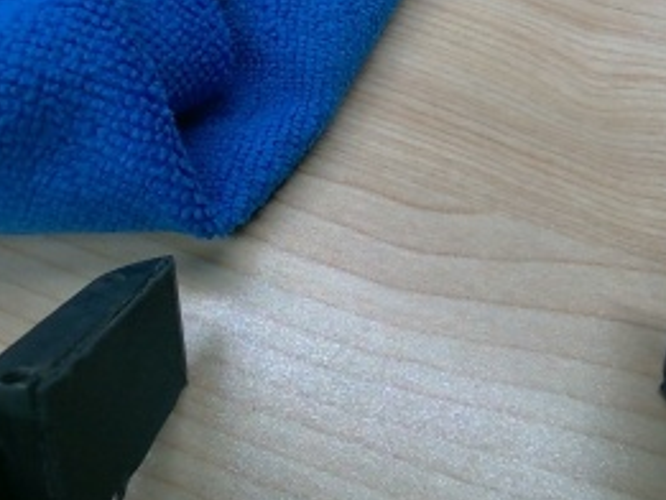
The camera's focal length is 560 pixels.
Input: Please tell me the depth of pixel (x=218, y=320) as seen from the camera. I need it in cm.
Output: Approximately 10.7 cm
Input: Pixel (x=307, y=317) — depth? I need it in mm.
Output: Approximately 106 mm
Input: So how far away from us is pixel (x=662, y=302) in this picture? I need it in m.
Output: Approximately 0.102 m
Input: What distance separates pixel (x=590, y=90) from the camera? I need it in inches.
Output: Approximately 5.0 in
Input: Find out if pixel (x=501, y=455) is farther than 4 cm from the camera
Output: Yep
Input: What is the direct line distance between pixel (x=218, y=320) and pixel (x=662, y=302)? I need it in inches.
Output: Approximately 3.4 in
